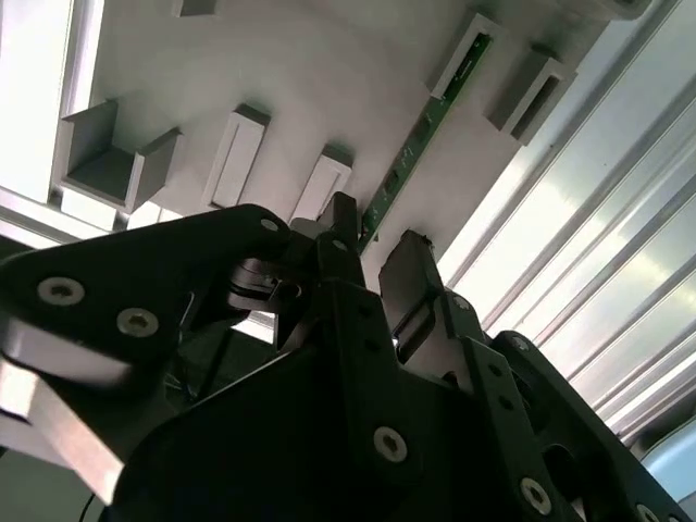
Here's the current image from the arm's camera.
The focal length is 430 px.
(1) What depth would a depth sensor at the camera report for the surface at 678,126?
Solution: Approx. 22 cm
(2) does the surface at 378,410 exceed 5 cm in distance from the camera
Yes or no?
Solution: Yes
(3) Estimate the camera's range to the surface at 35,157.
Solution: Approx. 24 cm
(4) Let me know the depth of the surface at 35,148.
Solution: Approx. 24 cm
